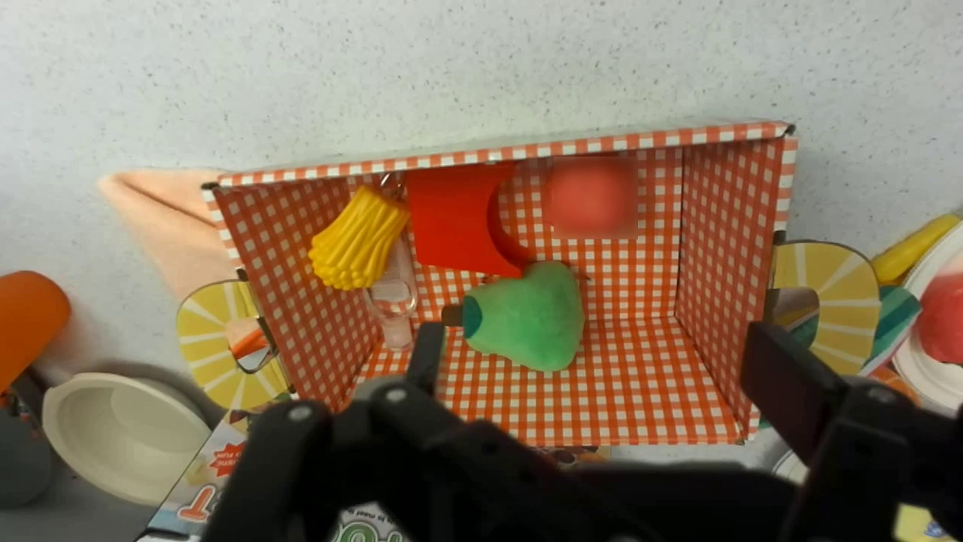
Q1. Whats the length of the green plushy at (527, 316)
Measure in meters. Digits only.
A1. 0.079

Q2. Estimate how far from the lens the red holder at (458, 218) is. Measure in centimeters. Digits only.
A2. 32.3

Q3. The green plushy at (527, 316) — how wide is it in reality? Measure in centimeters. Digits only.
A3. 5.5

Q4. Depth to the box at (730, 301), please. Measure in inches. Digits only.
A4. 11.8

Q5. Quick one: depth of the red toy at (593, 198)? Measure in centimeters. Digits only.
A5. 28.9

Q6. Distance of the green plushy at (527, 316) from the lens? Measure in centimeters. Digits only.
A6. 32.8

